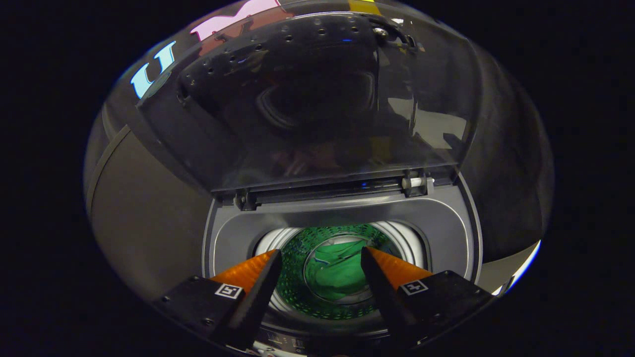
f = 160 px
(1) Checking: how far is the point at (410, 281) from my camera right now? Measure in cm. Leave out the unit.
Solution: 7.5
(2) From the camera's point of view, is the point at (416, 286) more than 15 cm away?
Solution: No
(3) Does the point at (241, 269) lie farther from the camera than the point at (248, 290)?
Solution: Yes
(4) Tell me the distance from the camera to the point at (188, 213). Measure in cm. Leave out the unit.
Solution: 22.6
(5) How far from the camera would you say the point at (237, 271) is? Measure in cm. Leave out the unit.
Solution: 9.4
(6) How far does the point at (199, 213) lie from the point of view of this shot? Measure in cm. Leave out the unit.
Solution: 25.2
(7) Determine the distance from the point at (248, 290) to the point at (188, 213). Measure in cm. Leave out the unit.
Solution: 25.6
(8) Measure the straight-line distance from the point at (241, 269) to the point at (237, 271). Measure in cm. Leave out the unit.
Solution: 0.5
